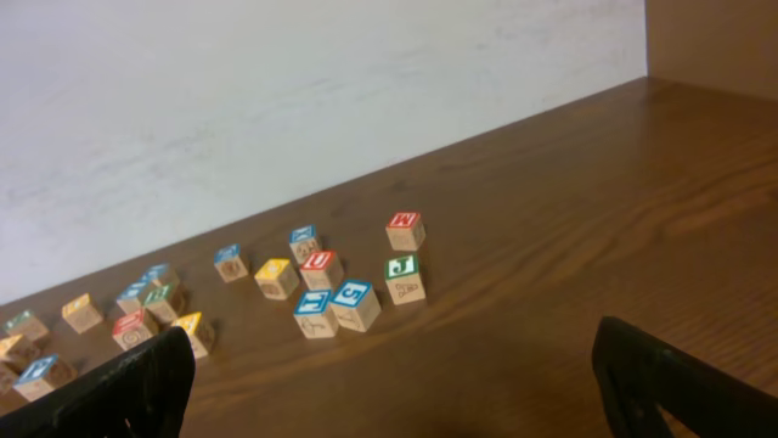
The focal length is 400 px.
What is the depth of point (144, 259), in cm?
60.1
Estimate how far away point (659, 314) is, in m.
0.273
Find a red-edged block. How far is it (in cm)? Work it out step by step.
Pixel: (322, 268)
Edges: (300, 270), (342, 270)
Span in pixels = 342 - 300 = 42 px
Real span ≈ 4.2 cm
Distance from the camera = focal length * real span / span in pixels = 400 * 4.2 / 42 = 40.0 cm
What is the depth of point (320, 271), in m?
0.390
